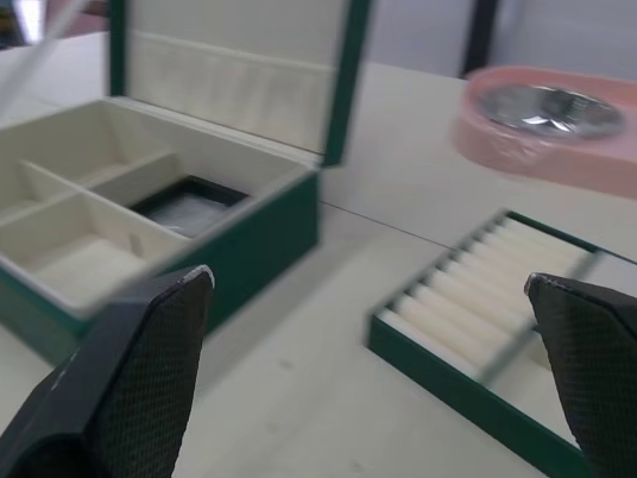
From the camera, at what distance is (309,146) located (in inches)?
12.72

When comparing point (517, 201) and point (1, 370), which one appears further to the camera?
point (517, 201)

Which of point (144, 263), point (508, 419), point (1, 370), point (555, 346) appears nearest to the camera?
point (555, 346)

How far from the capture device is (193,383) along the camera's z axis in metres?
0.090

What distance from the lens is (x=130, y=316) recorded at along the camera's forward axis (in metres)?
0.072

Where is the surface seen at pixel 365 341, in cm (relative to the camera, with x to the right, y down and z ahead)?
(2.6, 5.7, 25.6)

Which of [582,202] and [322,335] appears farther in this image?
[582,202]

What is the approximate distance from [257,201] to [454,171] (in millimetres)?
232

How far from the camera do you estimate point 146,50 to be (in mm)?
399

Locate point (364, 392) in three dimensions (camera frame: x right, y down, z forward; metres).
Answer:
(0.023, 0.076, 0.229)

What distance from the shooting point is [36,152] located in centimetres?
37.0

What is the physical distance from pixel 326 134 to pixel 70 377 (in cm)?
25.7

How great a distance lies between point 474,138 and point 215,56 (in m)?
0.241

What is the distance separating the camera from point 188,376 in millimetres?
87

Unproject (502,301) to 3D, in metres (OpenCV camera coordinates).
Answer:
(0.103, 0.035, 0.257)

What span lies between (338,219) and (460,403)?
6.96 inches

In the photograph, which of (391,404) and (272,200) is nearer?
(391,404)

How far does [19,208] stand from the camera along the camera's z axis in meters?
0.362

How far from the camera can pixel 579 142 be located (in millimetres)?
411

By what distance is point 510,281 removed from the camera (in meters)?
0.271

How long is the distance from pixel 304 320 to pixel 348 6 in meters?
0.185

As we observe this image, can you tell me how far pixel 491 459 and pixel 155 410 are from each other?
0.176 metres

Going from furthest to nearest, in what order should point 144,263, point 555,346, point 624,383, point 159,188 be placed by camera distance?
point 159,188 → point 144,263 → point 555,346 → point 624,383
